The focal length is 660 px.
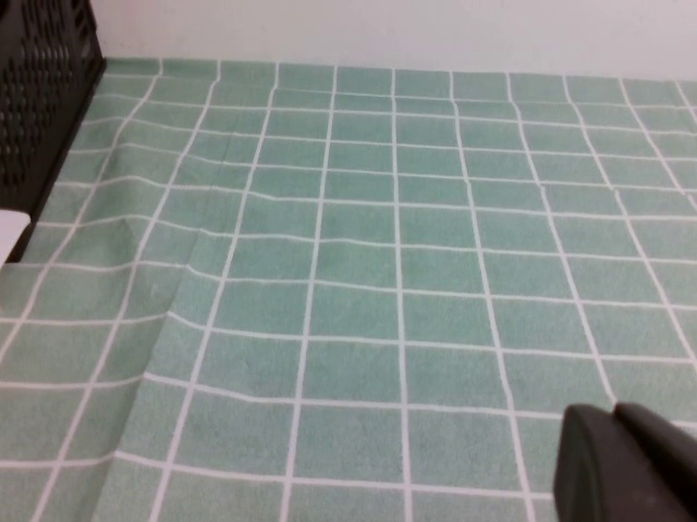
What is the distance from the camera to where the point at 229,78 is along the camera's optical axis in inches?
19.53

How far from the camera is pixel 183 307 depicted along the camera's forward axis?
0.325 metres

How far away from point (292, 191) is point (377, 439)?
177 millimetres

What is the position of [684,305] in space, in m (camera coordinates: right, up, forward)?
(0.179, -0.019, 0.345)

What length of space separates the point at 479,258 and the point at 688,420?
0.127 m

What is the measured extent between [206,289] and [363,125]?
0.187m

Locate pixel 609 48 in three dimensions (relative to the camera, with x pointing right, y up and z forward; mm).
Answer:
(206, 169, 508)

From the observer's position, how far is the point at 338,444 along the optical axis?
27.4 centimetres

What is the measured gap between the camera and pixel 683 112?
490 mm

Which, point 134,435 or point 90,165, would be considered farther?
point 90,165

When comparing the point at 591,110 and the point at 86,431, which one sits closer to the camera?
the point at 86,431

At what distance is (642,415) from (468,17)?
44.1 centimetres

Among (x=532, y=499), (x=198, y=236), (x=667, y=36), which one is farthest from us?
(x=667, y=36)

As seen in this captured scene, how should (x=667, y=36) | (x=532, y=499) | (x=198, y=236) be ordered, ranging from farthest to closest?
(x=667, y=36), (x=198, y=236), (x=532, y=499)

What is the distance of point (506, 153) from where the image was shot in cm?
44.1

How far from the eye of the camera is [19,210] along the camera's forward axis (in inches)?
13.94

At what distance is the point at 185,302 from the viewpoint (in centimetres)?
32.7

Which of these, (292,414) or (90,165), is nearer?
(292,414)

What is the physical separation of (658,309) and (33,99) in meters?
0.359

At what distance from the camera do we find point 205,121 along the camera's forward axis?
0.452m

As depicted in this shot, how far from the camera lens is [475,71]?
52.0 cm

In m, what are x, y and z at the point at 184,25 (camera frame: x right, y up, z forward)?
(-0.116, 0.182, 0.495)

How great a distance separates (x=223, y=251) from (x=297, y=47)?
0.222 metres
